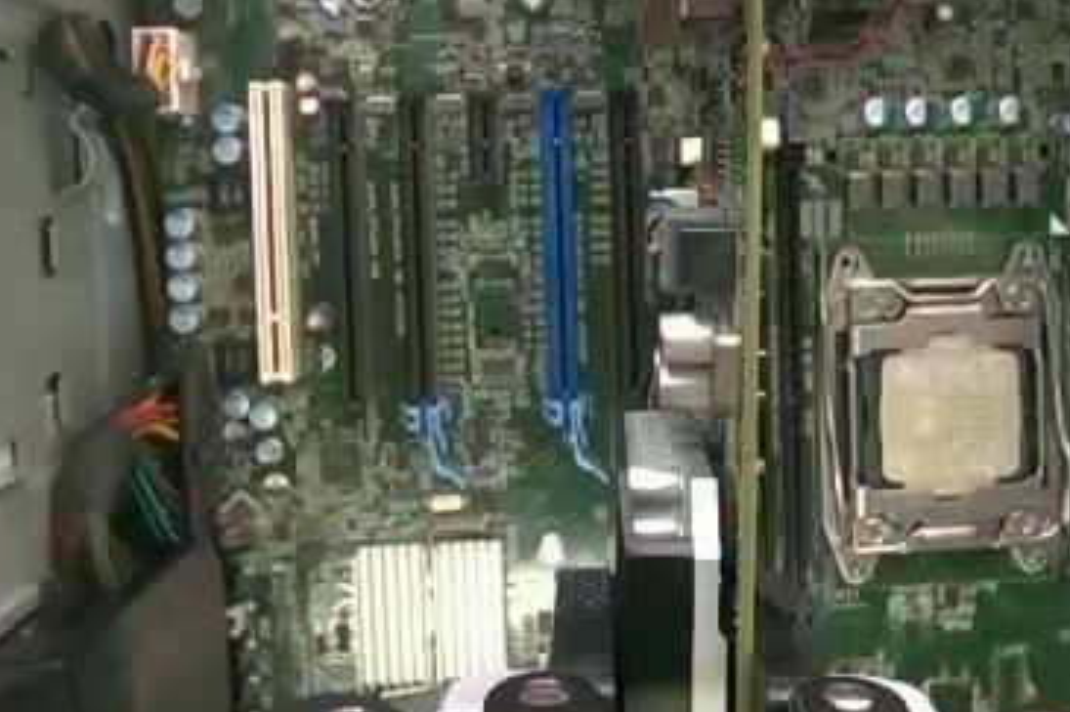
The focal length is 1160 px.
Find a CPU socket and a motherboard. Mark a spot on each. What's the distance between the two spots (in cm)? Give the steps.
CPU socket: at (948, 449), depth ≈ 34.7 cm
Motherboard: at (444, 165), depth ≈ 34.2 cm
Difference in the image plane ≈ 17.3 cm
Depth difference = 34.7 - 34.2 = 0.5 cm
Straight-line distance = √(difference in the image plane² + depth difference²) = √(17.3² + 0.5²) = 17.3 cm
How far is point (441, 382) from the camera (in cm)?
34.2
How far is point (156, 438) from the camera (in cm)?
31.0
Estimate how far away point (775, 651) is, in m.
0.124
